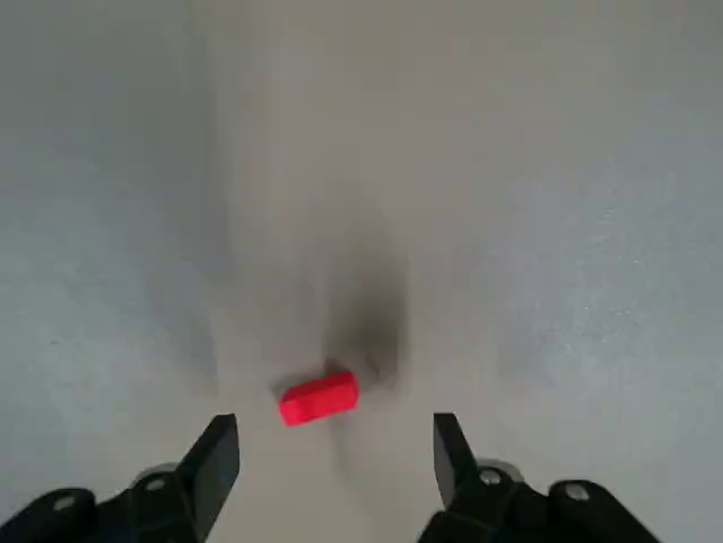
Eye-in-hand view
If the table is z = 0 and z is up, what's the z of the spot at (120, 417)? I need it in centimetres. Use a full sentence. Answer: The spot at (120, 417) is 0.0 centimetres above the table.
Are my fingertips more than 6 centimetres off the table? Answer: No
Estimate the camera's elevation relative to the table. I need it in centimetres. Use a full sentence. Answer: The lens's height over the table is 17.1 centimetres.
